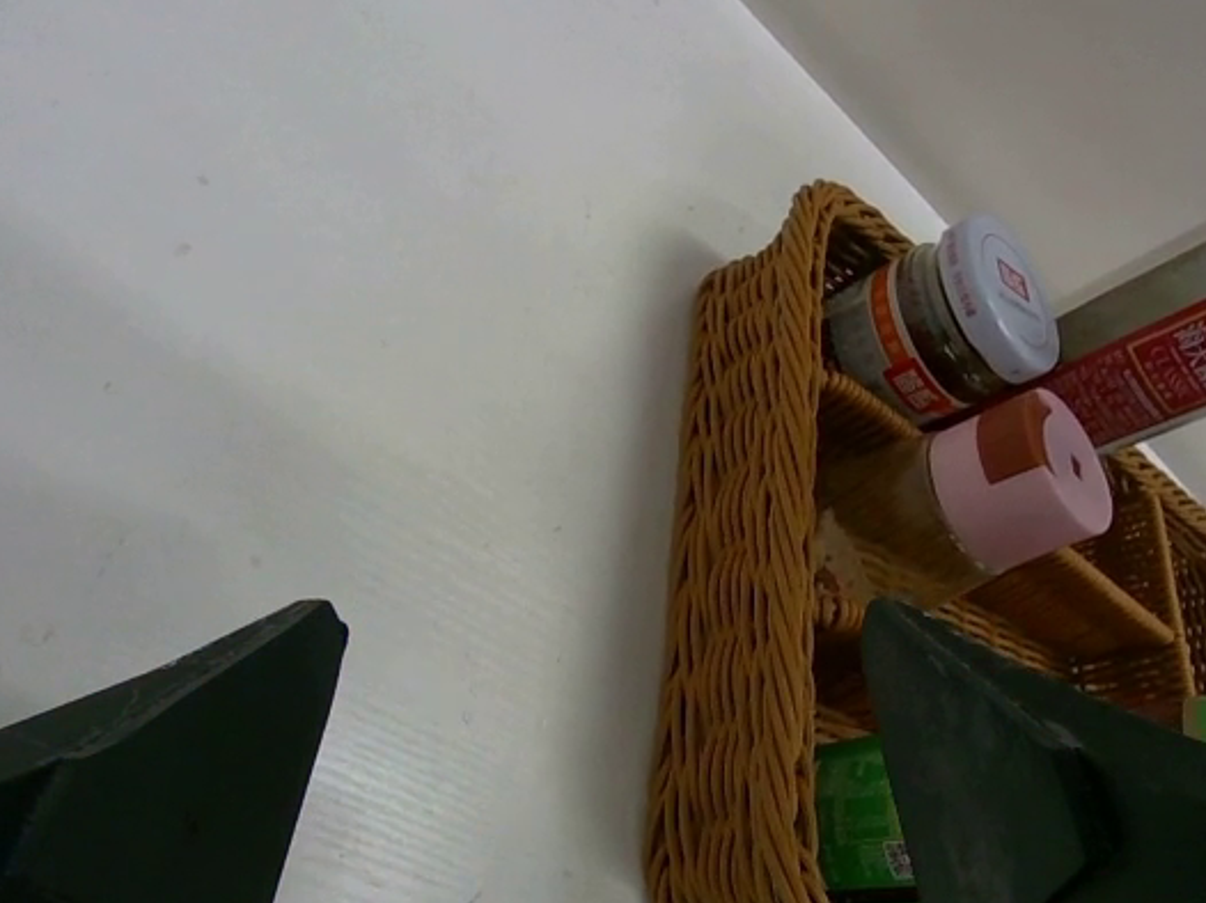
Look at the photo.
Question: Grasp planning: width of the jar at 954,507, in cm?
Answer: I'd put it at 4.7 centimetres.

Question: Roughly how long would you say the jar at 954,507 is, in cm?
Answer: Looks like 8.5 centimetres.

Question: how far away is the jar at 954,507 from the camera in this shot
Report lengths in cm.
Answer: Roughly 26.3 centimetres.

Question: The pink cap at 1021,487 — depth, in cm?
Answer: Close to 24.9 centimetres.

